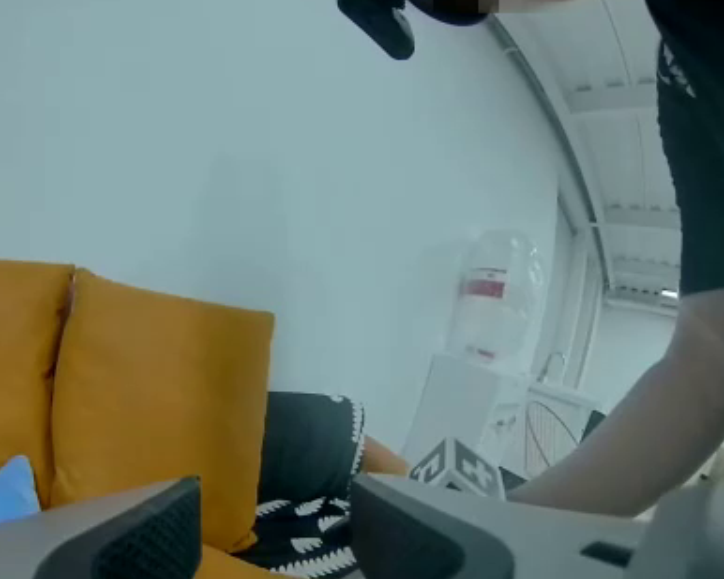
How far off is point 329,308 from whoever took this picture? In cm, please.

around 72.8 cm

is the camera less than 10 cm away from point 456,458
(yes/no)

no

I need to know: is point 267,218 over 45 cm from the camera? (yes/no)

yes

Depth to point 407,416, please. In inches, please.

around 39.5 in

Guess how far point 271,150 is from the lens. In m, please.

around 0.608 m

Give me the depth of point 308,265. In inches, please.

around 26.8 in

